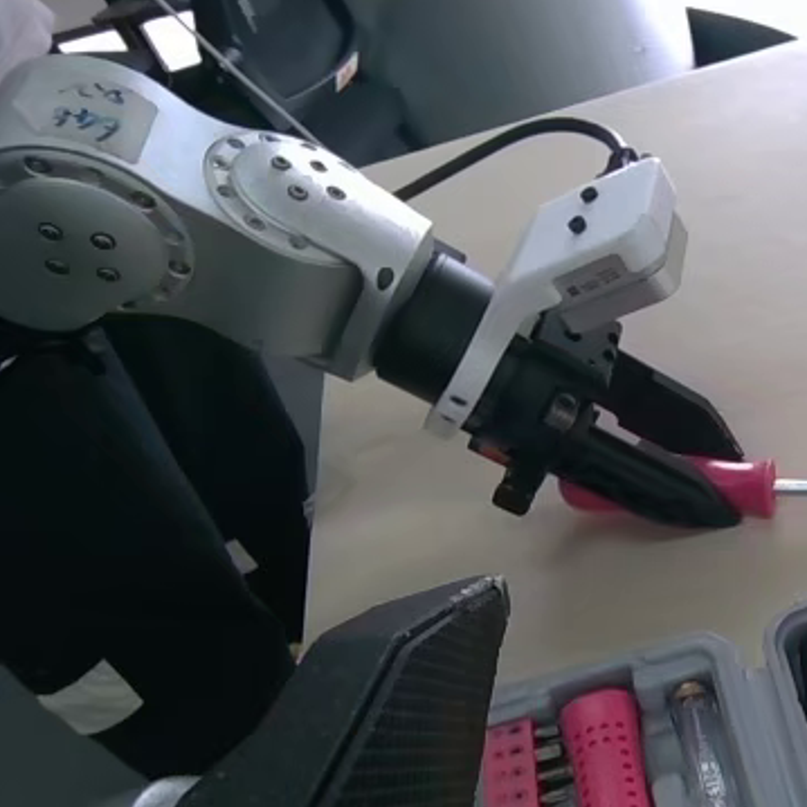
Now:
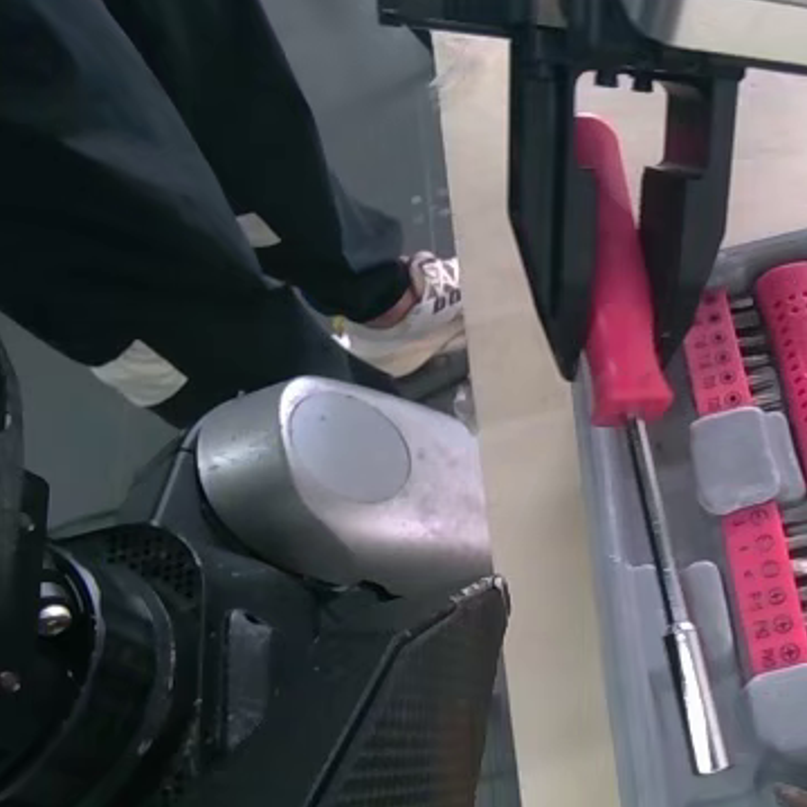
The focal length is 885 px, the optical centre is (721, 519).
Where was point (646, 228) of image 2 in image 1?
hidden
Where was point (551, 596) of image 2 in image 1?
out of view
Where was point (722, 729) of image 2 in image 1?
out of view
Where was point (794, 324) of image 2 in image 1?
[591, 759]
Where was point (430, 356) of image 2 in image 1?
hidden
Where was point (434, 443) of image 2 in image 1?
out of view
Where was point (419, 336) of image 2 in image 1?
hidden
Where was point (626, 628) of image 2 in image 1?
out of view
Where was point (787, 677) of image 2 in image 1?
out of view
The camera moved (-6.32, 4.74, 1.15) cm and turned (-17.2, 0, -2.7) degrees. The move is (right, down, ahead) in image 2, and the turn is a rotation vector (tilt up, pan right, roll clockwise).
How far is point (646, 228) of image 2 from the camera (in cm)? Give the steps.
In image 1: hidden, so can't triangulate
Depth ≈ 22.1 cm
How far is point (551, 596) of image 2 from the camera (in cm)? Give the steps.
In image 1: out of view, so can't triangulate
Depth ≈ 25.6 cm
